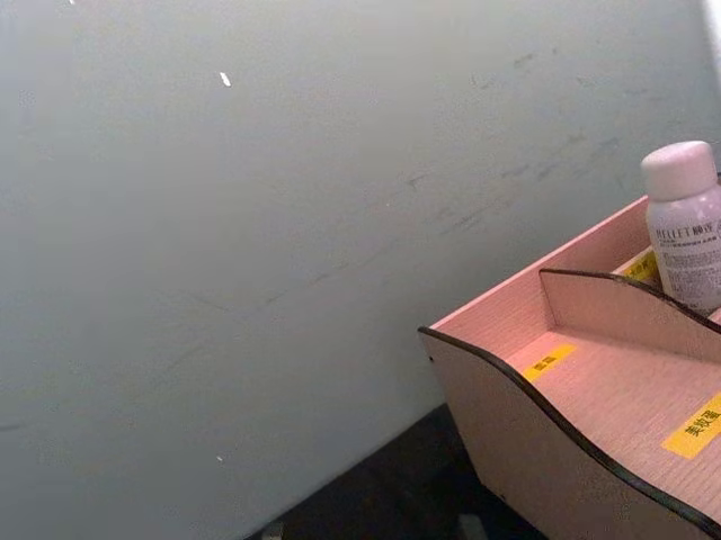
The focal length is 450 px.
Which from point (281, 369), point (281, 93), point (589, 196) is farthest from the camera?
point (589, 196)

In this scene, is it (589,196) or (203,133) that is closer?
(203,133)

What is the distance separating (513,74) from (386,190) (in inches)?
6.75

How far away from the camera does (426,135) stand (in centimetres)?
40.3

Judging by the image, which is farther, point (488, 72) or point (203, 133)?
point (488, 72)

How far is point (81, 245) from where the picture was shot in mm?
324

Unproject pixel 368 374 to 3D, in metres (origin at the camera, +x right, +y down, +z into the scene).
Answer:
(0.006, 0.104, 0.418)

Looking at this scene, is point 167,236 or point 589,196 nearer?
point 167,236

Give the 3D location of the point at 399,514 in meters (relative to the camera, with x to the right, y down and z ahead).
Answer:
(0.030, 0.202, 0.355)

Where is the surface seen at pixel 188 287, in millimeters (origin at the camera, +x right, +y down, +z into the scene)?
(-138, 19, 353)

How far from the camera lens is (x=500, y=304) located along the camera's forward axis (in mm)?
357

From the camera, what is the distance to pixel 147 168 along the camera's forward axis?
1.085ft

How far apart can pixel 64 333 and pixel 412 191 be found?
30.3 cm

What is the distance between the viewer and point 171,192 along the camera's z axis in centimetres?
33.9

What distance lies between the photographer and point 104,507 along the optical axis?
357 mm

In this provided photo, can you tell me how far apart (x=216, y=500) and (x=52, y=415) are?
0.498 ft

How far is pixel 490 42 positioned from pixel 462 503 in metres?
0.40

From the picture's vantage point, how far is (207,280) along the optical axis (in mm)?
357

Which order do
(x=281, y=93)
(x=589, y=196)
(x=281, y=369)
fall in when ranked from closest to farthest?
(x=281, y=93), (x=281, y=369), (x=589, y=196)

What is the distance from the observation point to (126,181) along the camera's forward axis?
327mm

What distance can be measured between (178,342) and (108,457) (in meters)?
0.11

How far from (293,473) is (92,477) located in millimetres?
163

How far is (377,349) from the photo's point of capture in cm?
41.8
